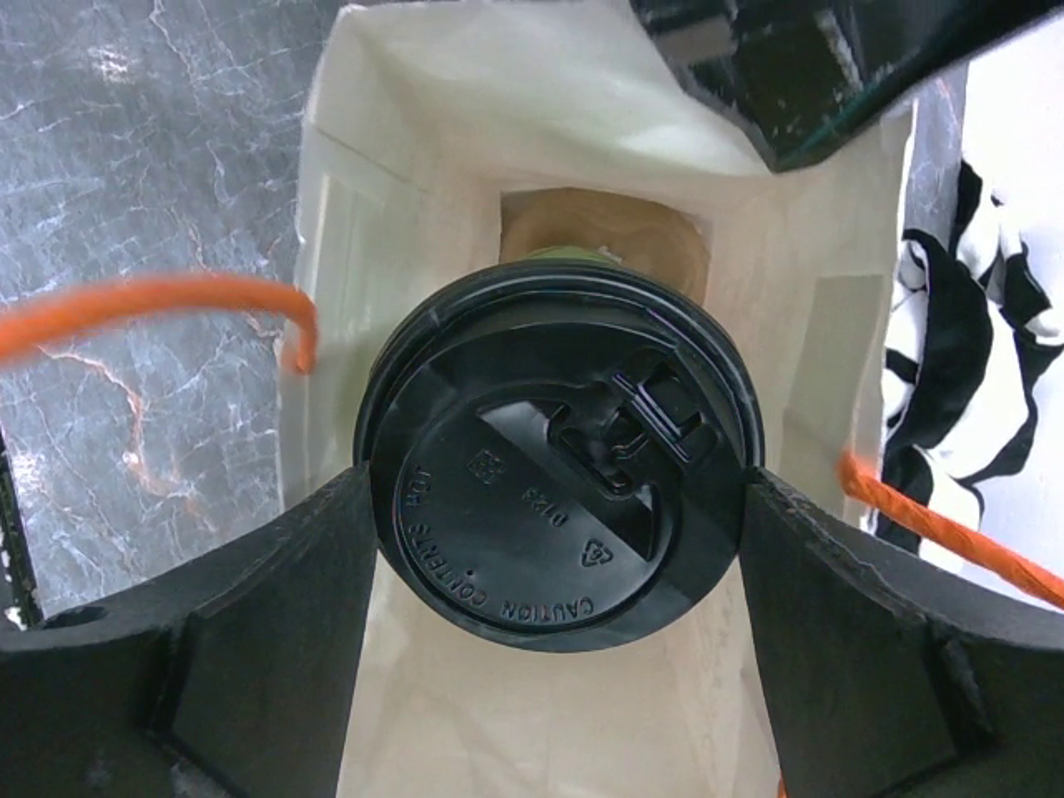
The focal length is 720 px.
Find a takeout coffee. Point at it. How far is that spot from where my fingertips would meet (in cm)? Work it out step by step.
Where the fingertips would meet: pixel (559, 482), depth ≈ 15.0 cm
Takeout coffee: pixel (556, 449), depth ≈ 14.4 cm
Ahead = object depth − fingertip depth = 14.4 − 15.0 = -0.6 cm
Right of the fingertips ≈ -0.1 cm
Down from the fingertips ≈ -0.7 cm
Straight-line distance = √(ahead² + right² + down²) = √((-0.6)² + (-0.1)² + (-0.7)²) = 0.9 cm
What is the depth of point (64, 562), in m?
0.310
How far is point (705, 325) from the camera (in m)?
0.142
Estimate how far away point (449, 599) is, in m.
0.157
